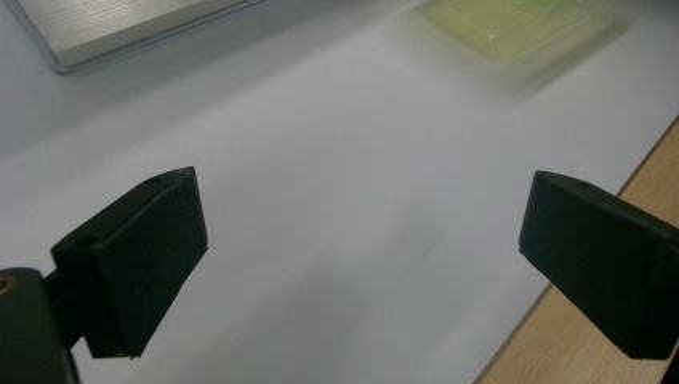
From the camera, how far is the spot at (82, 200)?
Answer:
Roughly 0.156 m from the viewpoint.
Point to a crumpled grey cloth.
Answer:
The camera can't see the crumpled grey cloth from here.
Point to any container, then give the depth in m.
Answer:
(521, 24), 0.258 m
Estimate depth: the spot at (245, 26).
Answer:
0.237 m from the camera.
